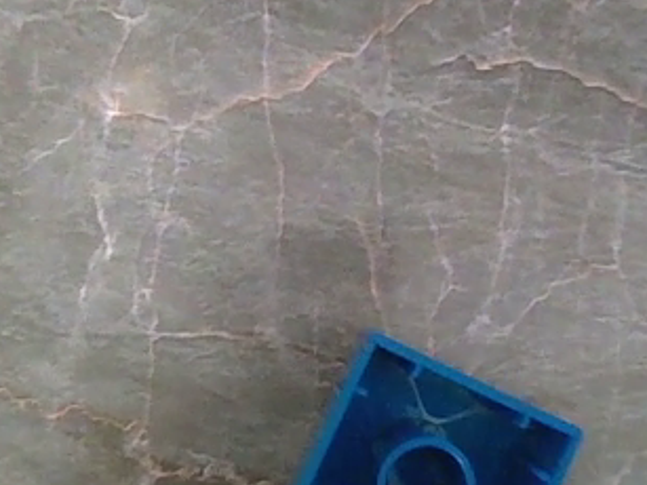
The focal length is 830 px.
How far away does the spot at (626, 475) sit from the point where this was shot? Answer in inches. Answer in JSON.
=> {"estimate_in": 5.2}
The spot at (557, 342) from the single blue brick located at (428, 483), distance? Answer in inches. Answer in JSON.
=> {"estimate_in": 1.3}
Depth of the spot at (557, 342) from the viewer? Answer in inches. Answer in JSON.
=> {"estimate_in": 5.3}
distance from camera to the single blue brick located at (428, 483)? Answer in inches. Answer in JSON.
=> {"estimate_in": 4.7}
the depth at the spot at (485, 22)? Answer in inches. Answer in JSON.
=> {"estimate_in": 5.4}
I want to know how far the spot at (186, 209) is from the camera. Answer in inches. Answer in JSON.
=> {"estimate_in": 5.3}
